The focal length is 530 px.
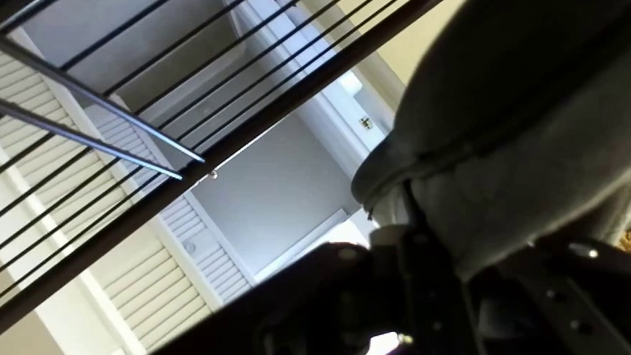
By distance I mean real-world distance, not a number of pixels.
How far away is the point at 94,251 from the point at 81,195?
1.26 meters

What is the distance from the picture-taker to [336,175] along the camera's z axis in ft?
9.16

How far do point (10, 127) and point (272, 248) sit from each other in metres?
1.42

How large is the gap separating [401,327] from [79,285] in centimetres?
135.9

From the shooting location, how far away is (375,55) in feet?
3.89

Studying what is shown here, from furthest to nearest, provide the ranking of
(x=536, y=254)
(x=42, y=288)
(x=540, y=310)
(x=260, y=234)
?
(x=260, y=234), (x=42, y=288), (x=536, y=254), (x=540, y=310)

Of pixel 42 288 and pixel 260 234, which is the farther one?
pixel 260 234

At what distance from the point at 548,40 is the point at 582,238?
0.05 m

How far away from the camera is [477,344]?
8.5 centimetres

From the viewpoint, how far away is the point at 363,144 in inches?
83.57

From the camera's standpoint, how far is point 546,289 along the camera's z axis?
0.10m

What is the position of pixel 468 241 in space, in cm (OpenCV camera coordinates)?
(3.4, 1.4, 11.8)

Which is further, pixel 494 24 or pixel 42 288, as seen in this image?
pixel 42 288

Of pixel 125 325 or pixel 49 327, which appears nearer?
pixel 49 327

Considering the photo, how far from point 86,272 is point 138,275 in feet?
0.41

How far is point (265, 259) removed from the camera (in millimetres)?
2657

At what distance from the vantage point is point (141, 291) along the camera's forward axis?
1442 millimetres

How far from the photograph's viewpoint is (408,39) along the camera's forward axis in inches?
45.84

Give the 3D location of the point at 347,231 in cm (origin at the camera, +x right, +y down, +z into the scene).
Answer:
(15.0, 25.1, 246.9)

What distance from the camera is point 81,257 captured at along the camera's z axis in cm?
34.5

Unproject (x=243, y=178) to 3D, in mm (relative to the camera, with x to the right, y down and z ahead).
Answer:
(-370, 3, 2758)

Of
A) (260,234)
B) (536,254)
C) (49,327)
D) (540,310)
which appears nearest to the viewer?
(540,310)

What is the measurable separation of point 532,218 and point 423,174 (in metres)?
0.03
